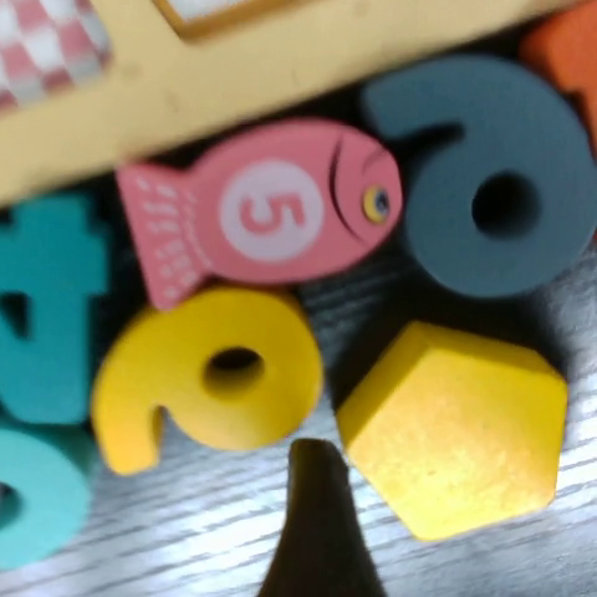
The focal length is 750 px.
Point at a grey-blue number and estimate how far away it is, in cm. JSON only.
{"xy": [485, 174], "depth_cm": 11.0}
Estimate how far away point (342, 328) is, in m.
0.131
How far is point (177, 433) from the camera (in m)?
0.138
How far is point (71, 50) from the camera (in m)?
0.116
